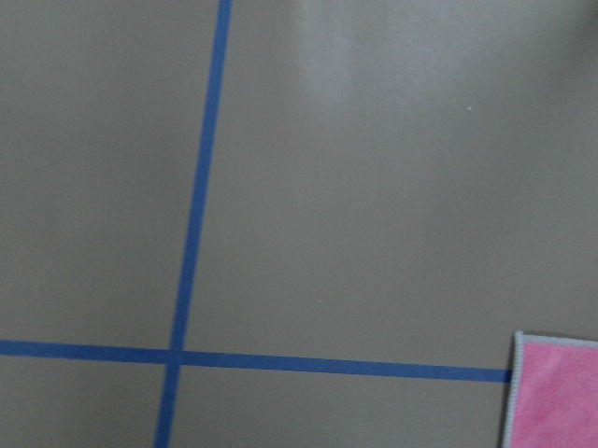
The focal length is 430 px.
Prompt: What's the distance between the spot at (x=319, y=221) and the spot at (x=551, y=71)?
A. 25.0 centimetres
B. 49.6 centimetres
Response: A. 25.0 centimetres

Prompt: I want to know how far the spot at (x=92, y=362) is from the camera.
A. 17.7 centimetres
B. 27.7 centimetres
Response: B. 27.7 centimetres

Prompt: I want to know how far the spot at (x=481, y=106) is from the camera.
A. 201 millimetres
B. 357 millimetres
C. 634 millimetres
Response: B. 357 millimetres

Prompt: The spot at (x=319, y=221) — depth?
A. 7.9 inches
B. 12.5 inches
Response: B. 12.5 inches

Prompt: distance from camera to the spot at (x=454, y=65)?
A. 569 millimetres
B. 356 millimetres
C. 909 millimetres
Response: B. 356 millimetres

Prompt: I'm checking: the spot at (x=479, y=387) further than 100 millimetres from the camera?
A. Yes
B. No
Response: A. Yes

